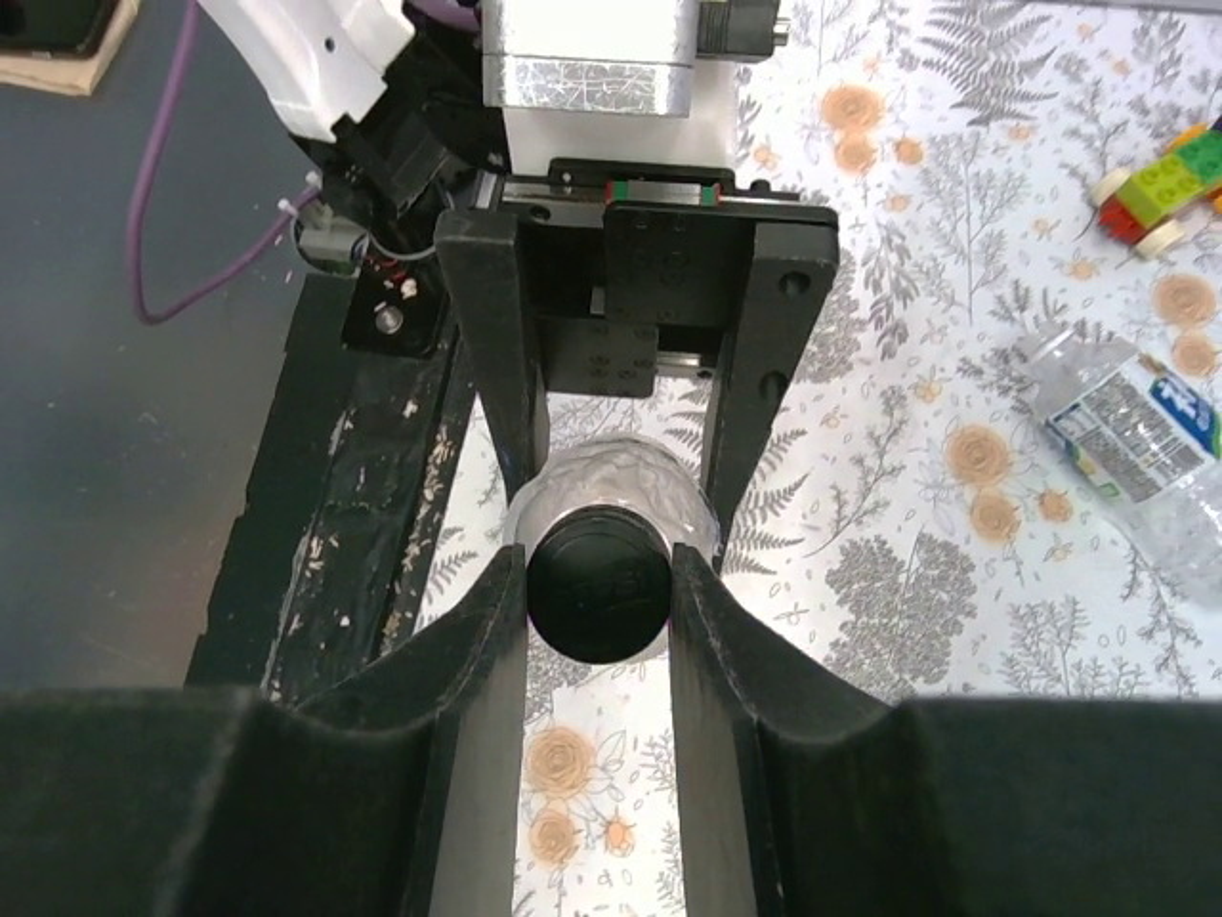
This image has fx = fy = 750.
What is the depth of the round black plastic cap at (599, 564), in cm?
15.4
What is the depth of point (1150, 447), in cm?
41.1
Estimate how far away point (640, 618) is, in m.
0.151
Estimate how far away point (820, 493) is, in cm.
48.3
